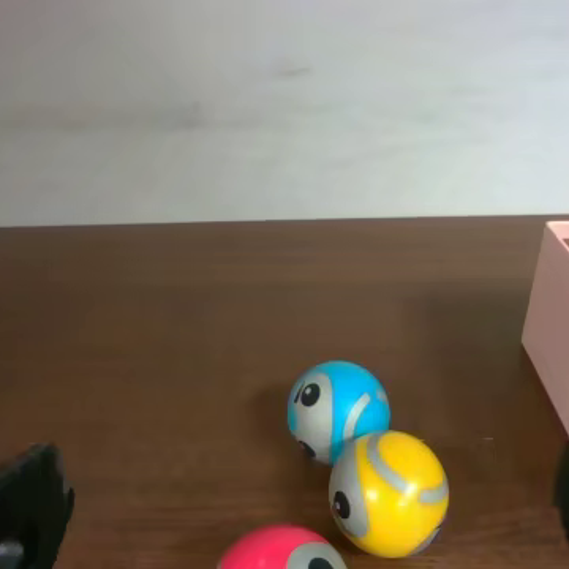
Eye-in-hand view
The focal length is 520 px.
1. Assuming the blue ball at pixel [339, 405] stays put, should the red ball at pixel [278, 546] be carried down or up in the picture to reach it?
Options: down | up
up
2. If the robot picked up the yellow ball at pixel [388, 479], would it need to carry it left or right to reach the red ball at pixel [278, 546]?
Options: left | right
left
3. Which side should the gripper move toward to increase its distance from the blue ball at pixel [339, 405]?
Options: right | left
left
